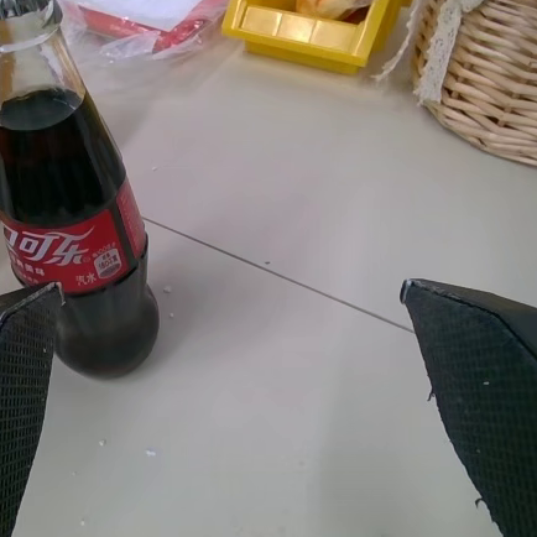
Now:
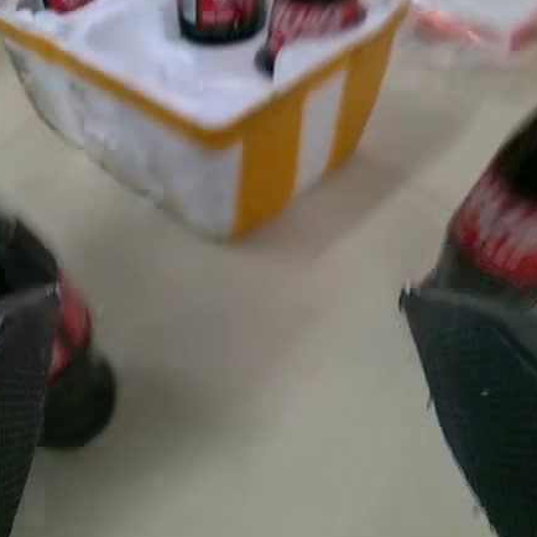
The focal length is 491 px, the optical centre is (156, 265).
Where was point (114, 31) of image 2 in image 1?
out of view
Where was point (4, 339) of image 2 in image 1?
on the gripper
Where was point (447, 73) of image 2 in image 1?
[120, 73]
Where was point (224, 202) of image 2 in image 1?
out of view
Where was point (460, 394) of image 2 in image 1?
on the gripper
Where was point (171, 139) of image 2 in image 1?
out of view
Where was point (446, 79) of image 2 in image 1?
[119, 79]
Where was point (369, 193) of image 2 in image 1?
hidden
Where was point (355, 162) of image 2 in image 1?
hidden
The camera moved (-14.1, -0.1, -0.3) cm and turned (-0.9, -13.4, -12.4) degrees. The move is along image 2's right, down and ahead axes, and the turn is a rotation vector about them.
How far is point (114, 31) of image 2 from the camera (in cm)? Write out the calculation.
Match in image 1: out of view, so can't triangulate
Estimated depth ≈ 34.4 cm
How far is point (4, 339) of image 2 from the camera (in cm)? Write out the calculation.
Match in image 1: it moves with the camera, so can't triangulate
Estimated depth ≈ 7.3 cm
